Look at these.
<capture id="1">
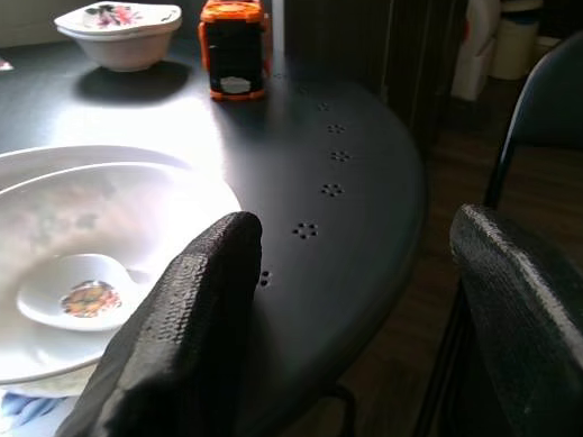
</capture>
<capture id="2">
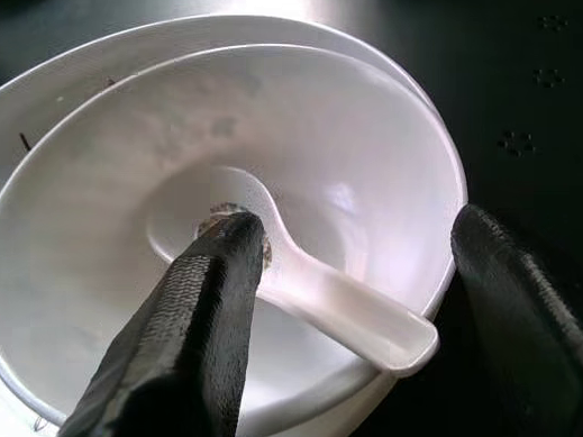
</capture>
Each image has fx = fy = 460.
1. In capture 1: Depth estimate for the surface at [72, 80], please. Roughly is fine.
54 centimeters.
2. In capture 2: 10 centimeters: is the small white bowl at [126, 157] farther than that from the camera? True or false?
true
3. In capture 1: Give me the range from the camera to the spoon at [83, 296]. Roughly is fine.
Roughly 24 centimeters.
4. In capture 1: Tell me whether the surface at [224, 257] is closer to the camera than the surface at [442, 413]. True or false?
true
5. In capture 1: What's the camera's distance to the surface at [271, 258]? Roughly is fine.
Estimated at 28 centimeters.
